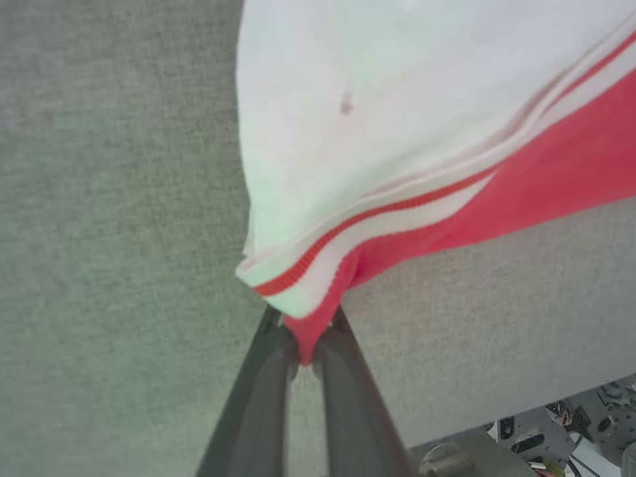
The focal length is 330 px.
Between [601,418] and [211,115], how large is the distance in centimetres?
62.6

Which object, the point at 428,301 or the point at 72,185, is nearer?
the point at 72,185

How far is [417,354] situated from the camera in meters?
0.145

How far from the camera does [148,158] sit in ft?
0.308

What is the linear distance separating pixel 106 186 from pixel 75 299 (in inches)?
1.57

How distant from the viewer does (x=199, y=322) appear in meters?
0.113

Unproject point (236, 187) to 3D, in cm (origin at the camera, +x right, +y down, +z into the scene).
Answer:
(-2.5, -1.6, 10.0)

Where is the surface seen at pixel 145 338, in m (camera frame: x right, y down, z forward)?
(-0.059, 0.035, 0.112)

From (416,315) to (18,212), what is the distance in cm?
14.3

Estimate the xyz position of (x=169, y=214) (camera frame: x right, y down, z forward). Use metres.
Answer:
(-0.046, -0.007, 0.099)

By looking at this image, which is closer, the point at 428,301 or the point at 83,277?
the point at 83,277

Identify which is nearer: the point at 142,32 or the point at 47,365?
the point at 142,32

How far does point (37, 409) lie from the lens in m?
0.114

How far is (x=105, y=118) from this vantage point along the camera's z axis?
8.9 cm

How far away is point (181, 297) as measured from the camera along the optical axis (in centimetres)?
10.8

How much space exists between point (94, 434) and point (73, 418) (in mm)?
11

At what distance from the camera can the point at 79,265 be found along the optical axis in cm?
10.0

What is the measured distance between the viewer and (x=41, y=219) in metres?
0.094

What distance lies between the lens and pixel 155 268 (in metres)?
0.104

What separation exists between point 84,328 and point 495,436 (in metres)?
0.516

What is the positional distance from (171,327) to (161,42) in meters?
0.089
